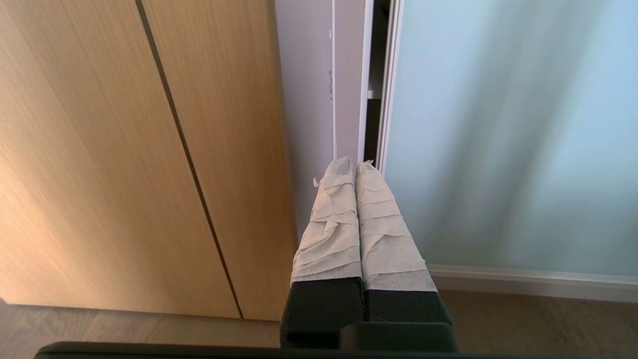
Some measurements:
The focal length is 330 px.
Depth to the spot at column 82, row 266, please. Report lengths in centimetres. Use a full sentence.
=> The spot at column 82, row 266 appears at a camera distance of 65.3 centimetres.
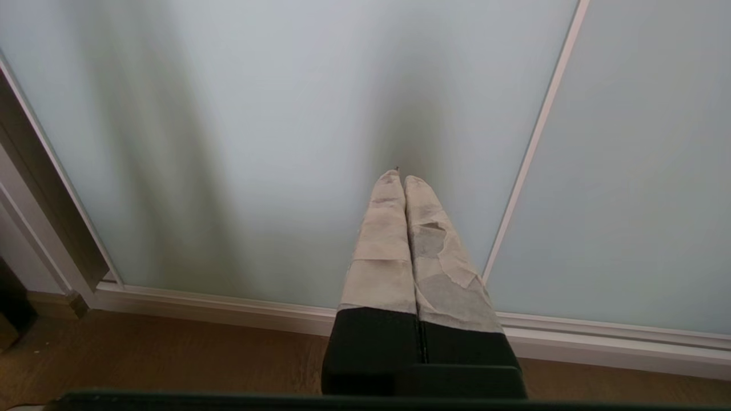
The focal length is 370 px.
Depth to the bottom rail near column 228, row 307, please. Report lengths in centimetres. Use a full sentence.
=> The bottom rail near column 228, row 307 appears at a camera distance of 87.8 centimetres.
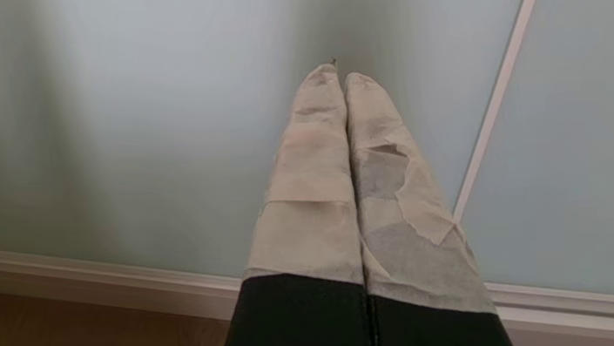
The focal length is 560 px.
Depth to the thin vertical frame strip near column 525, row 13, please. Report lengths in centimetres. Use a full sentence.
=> The thin vertical frame strip near column 525, row 13 appears at a camera distance of 54.7 centimetres.
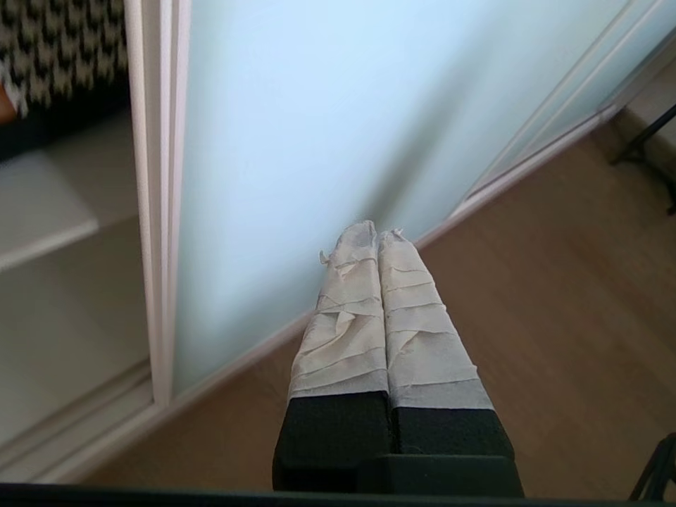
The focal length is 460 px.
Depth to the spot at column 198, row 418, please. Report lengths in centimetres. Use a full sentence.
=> The spot at column 198, row 418 appears at a camera distance of 89.4 centimetres.
